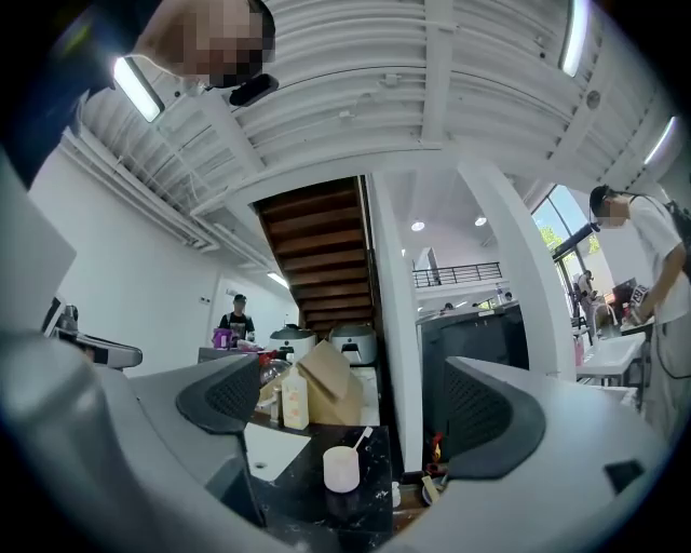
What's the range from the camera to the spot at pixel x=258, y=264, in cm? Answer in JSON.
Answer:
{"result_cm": 273}
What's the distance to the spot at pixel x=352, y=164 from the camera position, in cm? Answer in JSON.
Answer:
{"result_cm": 126}
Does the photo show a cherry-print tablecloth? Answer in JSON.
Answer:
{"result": false}
